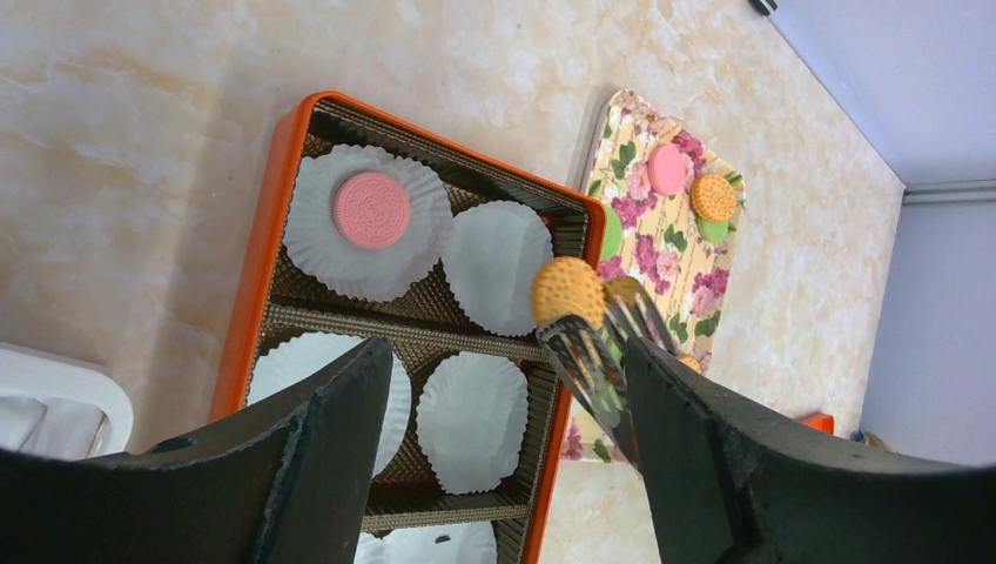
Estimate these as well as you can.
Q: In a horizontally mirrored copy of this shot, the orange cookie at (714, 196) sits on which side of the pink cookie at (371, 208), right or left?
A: Left.
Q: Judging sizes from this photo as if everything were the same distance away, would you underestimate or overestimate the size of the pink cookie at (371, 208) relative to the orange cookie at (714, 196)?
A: Overestimate.
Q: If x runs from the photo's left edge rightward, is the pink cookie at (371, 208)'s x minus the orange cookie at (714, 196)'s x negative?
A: Yes.
